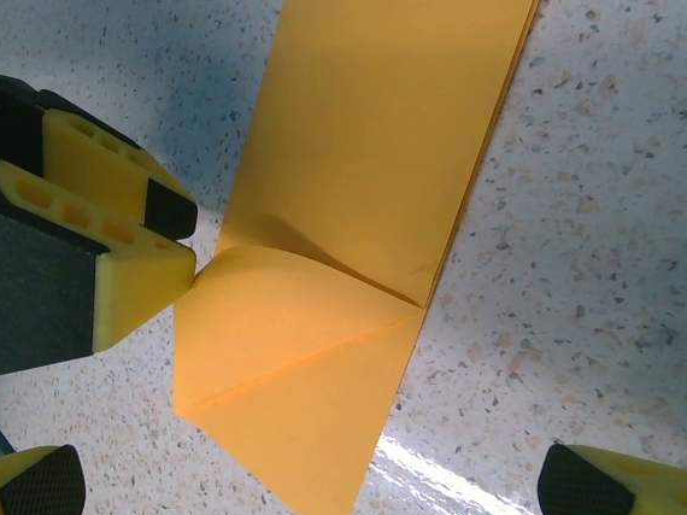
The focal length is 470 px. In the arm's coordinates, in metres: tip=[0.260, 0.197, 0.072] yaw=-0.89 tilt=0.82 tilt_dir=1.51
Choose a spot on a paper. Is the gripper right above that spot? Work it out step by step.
Paper: at (299, 325)
Spot straight below the gripper: (441, 416)
Offset right in the picture ≈ -0.053 m
Offset up in the picture ≈ 0.028 m
Picture right, in the arm's axes = (cos(yaw), sin(yaw)) = (cos(-0.89), sin(-0.89)) = (0.629, -0.777)
Picture up, in the arm's axes = (-sin(yaw), cos(yaw)) = (0.777, 0.629)
Move = offset right · picture right + offset up · picture up = -0.053 · (0.629, -0.777) + 0.028 · (0.777, 0.629) = (-0.012, 0.059) m
New position = tip + move = (0.260, 0.197) + (-0.012, 0.059) = (0.248, 0.256) m
Length of the move = √((-0.012)² + 0.059²) = 0.060 m
Lined up (within 0.02 m)? 0.060 ≥ 0.02, so no
